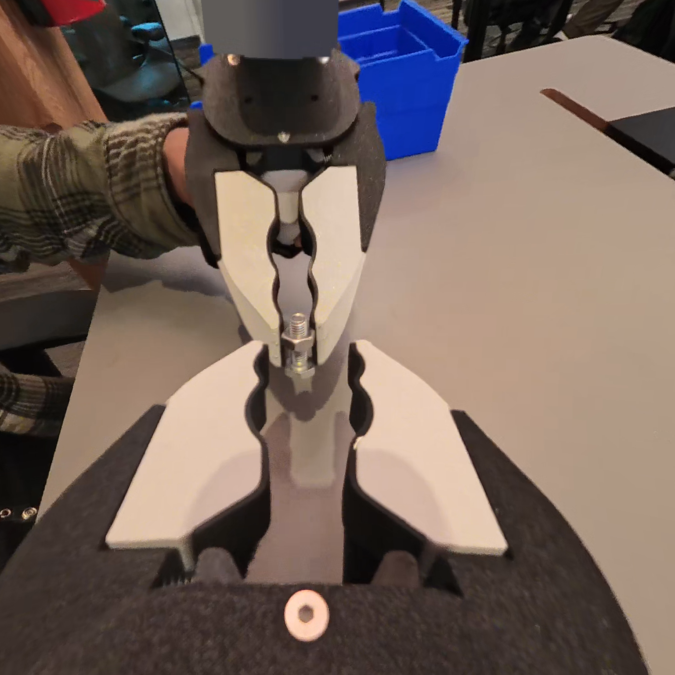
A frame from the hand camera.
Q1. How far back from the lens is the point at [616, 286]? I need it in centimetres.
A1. Approx. 30.4 cm

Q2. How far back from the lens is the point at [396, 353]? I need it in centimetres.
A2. Approx. 27.8 cm

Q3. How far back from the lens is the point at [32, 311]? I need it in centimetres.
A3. Approx. 42.2 cm

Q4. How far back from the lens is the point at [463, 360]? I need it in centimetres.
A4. Approx. 26.9 cm

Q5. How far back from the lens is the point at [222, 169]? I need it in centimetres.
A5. Approx. 16.8 cm

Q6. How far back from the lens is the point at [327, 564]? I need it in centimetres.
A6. Approx. 18.6 cm

